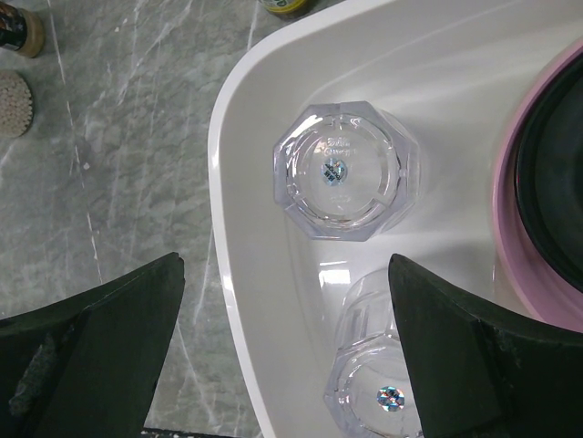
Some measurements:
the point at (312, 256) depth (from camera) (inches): 10
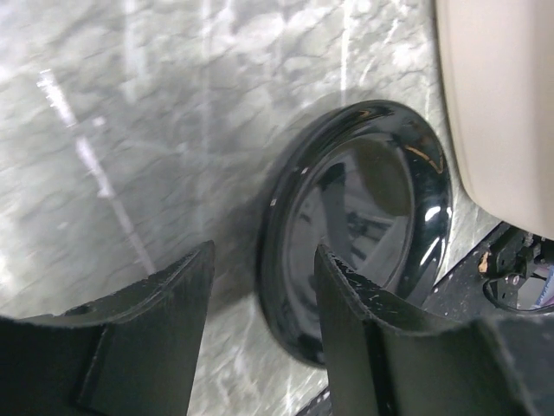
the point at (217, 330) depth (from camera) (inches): 6
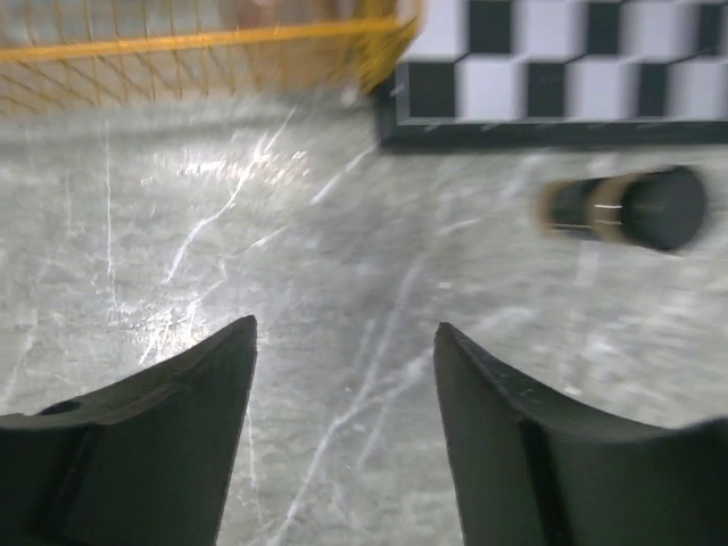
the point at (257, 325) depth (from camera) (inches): 11
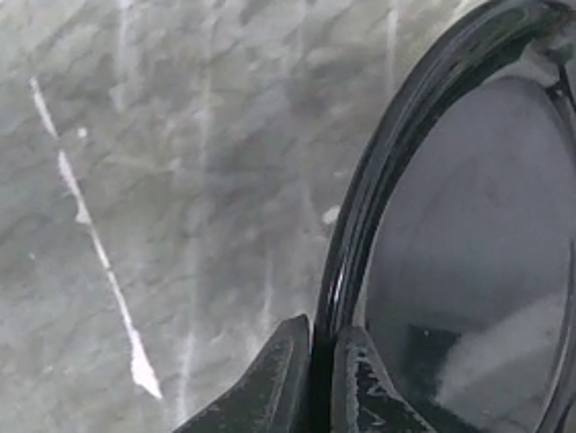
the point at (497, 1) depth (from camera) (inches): 6
